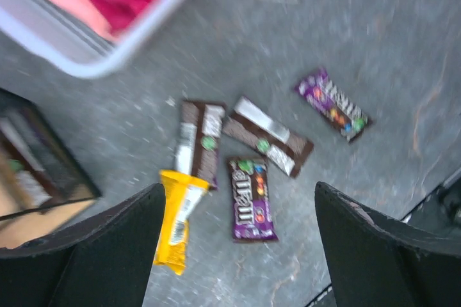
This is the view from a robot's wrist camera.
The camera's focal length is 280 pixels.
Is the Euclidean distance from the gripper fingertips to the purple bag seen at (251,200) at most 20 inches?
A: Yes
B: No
A: Yes
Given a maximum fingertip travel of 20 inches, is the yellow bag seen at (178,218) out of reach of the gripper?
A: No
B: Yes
A: No
